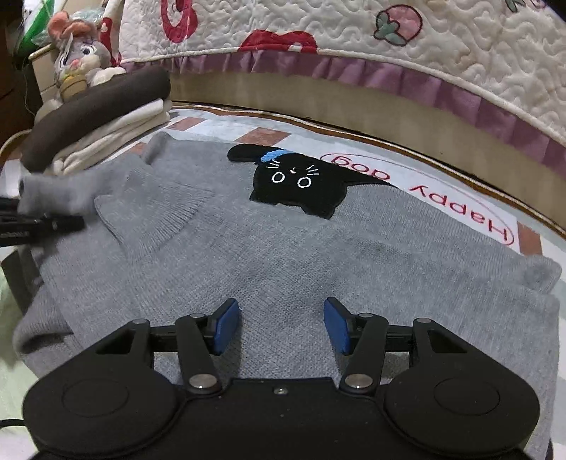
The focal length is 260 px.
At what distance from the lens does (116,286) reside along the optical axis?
0.612ft

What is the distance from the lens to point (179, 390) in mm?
54

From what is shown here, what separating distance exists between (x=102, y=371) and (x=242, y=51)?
0.55 m

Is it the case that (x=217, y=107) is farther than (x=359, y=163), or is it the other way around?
(x=217, y=107)

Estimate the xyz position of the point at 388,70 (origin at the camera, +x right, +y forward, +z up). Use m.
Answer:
(0.158, 0.294, 0.254)

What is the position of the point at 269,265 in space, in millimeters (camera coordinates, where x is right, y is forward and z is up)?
(-7, 182, -13)

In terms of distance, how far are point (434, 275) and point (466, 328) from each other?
4.9 cm

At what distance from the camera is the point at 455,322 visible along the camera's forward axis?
0.15 m

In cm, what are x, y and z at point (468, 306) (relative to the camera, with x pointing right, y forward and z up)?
(13.8, 15.3, -4.3)

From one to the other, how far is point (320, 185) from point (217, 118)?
358 millimetres

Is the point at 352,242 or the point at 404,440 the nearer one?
the point at 404,440

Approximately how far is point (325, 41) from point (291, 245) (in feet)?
1.16

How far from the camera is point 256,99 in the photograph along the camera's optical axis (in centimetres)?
48.7

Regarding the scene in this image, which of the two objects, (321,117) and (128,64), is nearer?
(321,117)

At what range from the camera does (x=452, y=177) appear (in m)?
0.31

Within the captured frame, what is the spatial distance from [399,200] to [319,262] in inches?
4.31

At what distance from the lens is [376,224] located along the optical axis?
0.712 feet

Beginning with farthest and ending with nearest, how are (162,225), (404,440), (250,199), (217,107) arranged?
(217,107)
(250,199)
(162,225)
(404,440)

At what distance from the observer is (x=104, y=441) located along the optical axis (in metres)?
0.03

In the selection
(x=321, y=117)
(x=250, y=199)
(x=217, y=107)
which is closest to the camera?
(x=250, y=199)

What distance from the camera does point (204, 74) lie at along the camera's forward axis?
50.3 cm

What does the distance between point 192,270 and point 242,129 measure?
335 mm

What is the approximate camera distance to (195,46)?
436mm
